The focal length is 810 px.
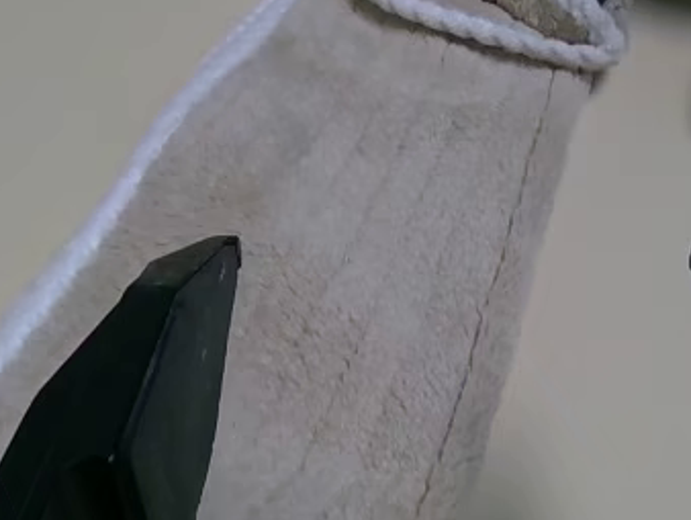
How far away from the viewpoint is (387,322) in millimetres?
214

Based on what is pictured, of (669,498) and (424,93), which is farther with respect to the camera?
(424,93)

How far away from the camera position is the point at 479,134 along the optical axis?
0.261 m

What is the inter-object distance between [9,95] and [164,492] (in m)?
0.224

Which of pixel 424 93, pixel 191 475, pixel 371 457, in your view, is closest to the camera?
pixel 191 475

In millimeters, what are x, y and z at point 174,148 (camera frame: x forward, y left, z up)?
(244, 51, 34)

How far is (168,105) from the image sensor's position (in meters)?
0.261

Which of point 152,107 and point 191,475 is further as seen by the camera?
point 152,107

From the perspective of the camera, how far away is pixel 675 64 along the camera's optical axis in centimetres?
30.6

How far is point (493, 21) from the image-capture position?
29.0cm

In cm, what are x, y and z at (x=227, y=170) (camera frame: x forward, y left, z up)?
(23.9, 3.4, 2.6)

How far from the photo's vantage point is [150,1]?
1.035ft

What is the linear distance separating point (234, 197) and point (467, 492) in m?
0.102

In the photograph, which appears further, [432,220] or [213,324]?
[432,220]

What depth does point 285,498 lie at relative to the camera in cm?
18.3

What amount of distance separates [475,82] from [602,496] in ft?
0.473

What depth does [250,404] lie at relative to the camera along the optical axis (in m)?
0.195

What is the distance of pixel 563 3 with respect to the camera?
0.285 metres

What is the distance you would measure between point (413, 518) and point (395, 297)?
0.057 meters

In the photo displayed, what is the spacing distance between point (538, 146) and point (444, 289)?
0.232 feet

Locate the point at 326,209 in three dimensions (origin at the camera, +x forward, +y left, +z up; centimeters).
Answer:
(23.4, 0.5, 1.5)

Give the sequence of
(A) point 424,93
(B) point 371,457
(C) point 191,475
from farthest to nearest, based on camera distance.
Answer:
1. (A) point 424,93
2. (B) point 371,457
3. (C) point 191,475

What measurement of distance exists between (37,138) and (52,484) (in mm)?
209
